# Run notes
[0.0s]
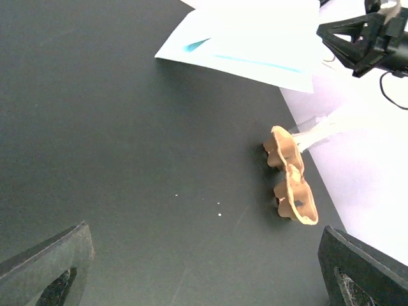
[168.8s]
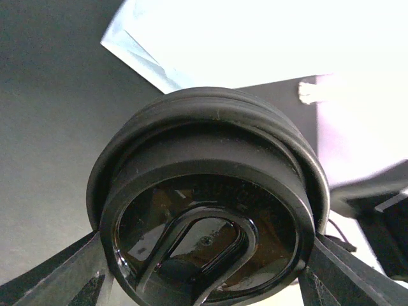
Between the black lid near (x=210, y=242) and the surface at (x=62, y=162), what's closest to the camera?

black lid near (x=210, y=242)

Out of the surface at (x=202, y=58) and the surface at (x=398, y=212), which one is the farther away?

surface at (x=202, y=58)

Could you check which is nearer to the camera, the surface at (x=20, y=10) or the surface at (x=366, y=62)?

surface at (x=366, y=62)

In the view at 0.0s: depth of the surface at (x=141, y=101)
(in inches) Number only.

13.8

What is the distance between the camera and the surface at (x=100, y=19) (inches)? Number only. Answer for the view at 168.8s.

11.0

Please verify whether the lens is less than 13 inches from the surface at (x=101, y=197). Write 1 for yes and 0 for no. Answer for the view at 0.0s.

1

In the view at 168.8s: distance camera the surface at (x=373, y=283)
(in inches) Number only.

2.4

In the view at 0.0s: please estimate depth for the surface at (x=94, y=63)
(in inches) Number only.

12.6

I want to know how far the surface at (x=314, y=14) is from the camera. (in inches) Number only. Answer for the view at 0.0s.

15.2

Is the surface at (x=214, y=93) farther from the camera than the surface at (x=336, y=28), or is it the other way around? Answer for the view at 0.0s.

surface at (x=214, y=93)

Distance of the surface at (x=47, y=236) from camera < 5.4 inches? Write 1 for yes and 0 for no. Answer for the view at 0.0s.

0

